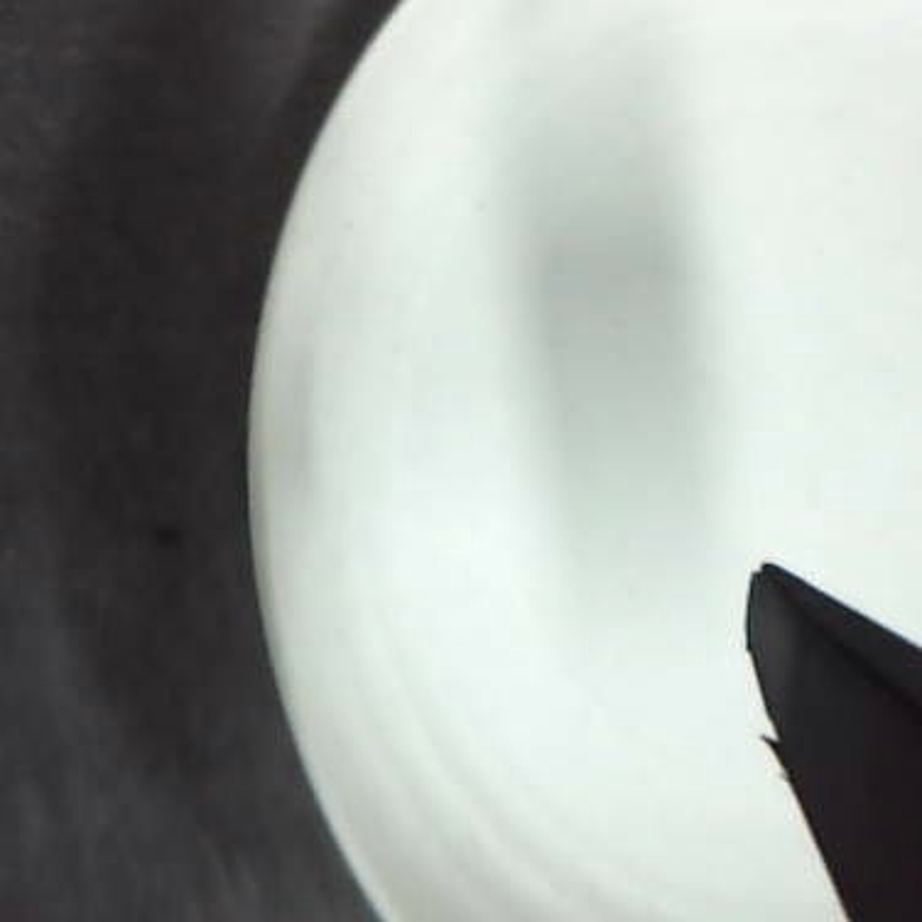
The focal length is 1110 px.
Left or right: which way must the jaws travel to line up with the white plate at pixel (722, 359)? Right
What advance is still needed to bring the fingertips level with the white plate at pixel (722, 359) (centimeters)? 7.4 cm
